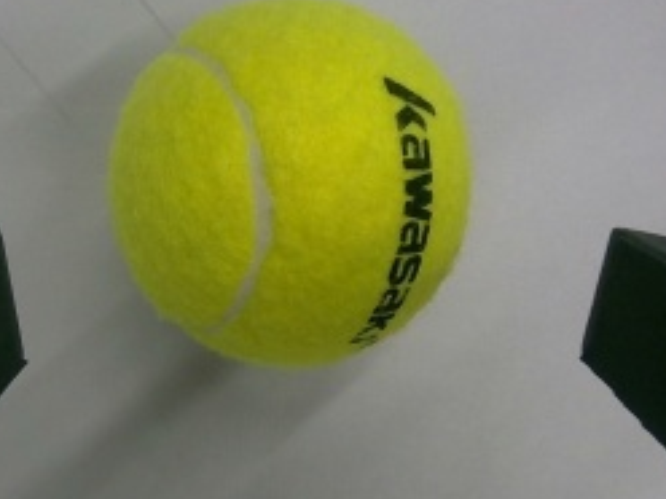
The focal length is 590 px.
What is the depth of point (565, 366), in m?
0.166
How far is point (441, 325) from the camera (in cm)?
15.8
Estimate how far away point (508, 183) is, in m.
0.159
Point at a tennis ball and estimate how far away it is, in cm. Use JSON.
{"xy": [291, 181], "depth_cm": 8.3}
